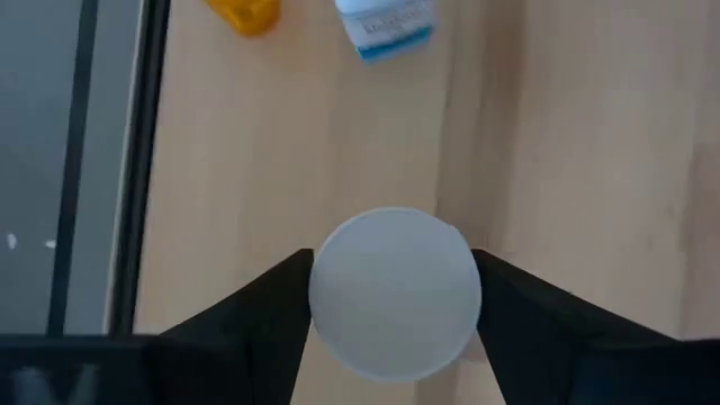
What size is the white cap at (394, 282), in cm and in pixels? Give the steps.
Real size ≈ 4.2 cm
Edges: (394, 207), (394, 380)
Size in pixels = 380 - 207 = 173 px
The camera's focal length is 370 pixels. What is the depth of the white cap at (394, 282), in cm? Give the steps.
Distance = focal length × real size / size in pixels = 370 × 4.2 / 173 = 9.0 cm
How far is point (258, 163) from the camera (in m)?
0.237
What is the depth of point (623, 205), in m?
0.241
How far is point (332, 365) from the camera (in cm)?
22.6
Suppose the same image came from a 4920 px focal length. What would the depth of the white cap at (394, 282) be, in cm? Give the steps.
Distance = focal length × real size / size in pixels = 4920 × 4.2 / 173 = 119.4 cm
